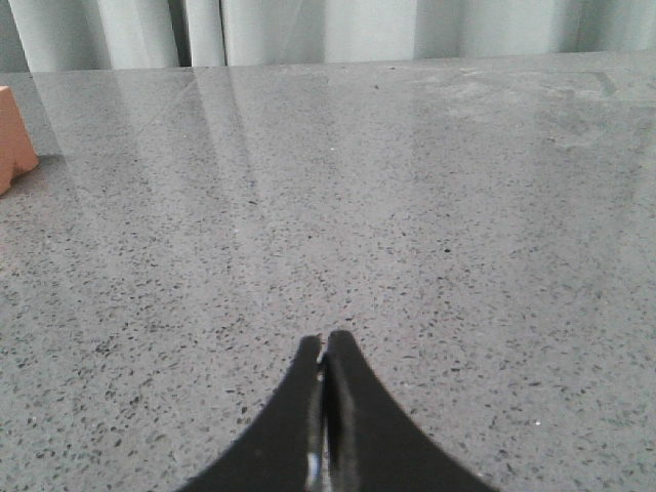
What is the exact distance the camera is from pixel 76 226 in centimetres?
30.7

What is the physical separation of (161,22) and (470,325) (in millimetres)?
557

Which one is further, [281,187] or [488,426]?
[281,187]

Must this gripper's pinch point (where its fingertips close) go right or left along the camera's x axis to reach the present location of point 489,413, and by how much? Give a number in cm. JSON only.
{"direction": "right", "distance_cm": 5.5}

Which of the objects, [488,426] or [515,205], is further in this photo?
[515,205]

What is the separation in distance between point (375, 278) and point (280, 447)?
0.182 meters

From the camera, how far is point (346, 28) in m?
0.612

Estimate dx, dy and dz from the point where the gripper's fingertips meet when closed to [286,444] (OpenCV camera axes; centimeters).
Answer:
(-0.8, -0.2, -4.5)

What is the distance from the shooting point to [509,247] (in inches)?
10.48

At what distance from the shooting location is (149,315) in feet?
0.767

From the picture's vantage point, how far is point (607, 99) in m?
0.458

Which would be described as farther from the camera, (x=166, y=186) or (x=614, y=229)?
(x=166, y=186)

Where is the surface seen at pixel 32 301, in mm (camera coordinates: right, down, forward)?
(-141, 33, 246)

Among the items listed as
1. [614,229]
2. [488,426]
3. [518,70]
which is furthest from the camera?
[518,70]

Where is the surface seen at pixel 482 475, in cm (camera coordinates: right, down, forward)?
(5.0, 7.6, 16.1)

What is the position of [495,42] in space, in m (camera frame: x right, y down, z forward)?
(0.207, -0.232, 0.615)

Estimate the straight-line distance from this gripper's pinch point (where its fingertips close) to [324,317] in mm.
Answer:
111

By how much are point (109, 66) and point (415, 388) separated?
24.79 inches

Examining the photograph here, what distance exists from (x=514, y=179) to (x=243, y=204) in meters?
0.177

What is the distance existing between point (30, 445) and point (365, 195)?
0.719 ft

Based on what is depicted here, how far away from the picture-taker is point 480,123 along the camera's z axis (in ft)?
1.394

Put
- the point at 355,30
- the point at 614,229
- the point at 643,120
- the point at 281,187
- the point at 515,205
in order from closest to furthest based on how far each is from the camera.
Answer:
the point at 614,229 < the point at 515,205 < the point at 281,187 < the point at 643,120 < the point at 355,30

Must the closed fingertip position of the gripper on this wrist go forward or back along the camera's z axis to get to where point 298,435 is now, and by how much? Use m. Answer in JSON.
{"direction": "back", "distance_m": 0.043}

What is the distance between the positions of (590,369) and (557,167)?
188mm

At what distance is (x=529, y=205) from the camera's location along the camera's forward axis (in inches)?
11.94

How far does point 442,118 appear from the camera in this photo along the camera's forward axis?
439mm

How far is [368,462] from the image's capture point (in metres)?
0.066
